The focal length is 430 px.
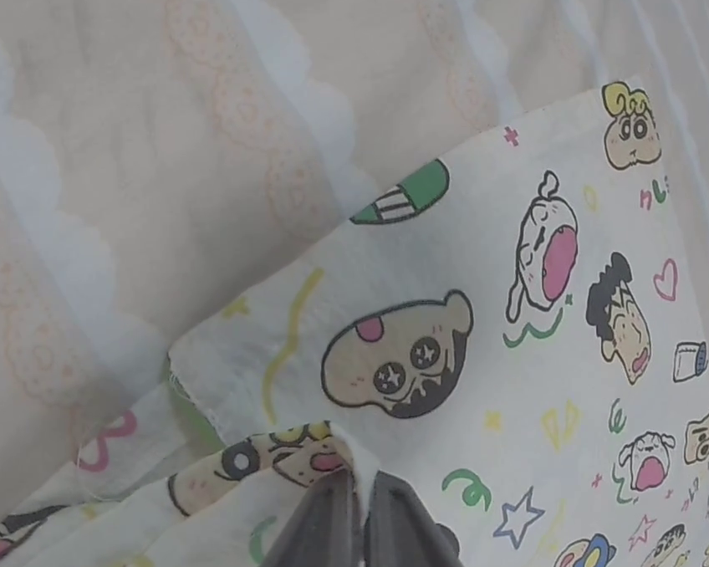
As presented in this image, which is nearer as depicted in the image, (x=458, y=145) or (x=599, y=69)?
(x=458, y=145)

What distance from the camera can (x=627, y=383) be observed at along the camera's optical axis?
7.77 inches

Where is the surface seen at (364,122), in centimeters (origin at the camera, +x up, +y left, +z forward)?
(4.9, -0.3, 12.8)

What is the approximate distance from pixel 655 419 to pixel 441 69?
22.4cm

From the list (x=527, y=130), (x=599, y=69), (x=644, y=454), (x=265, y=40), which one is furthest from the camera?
(x=644, y=454)

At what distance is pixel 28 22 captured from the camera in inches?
3.35

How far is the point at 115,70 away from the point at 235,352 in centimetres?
8.1

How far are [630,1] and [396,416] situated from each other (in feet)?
0.886

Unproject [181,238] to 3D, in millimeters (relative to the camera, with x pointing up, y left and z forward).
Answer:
(11, 44, 106)

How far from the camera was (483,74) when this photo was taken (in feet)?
0.489

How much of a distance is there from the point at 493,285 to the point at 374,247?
0.174ft

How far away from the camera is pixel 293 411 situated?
11.6 centimetres

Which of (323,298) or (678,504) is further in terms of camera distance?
(678,504)

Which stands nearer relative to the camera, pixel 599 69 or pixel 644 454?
pixel 599 69

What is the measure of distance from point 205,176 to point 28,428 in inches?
3.09

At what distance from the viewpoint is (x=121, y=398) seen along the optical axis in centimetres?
10.0

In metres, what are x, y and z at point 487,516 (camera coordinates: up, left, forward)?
(-0.091, -0.051, 0.155)

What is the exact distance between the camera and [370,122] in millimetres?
129

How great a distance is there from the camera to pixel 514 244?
0.158 m

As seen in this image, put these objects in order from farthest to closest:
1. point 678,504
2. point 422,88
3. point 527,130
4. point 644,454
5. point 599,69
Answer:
point 678,504 > point 644,454 > point 599,69 > point 527,130 > point 422,88

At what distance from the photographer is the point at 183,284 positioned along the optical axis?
107mm

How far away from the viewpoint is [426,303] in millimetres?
136

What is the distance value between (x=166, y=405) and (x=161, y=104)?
78 mm
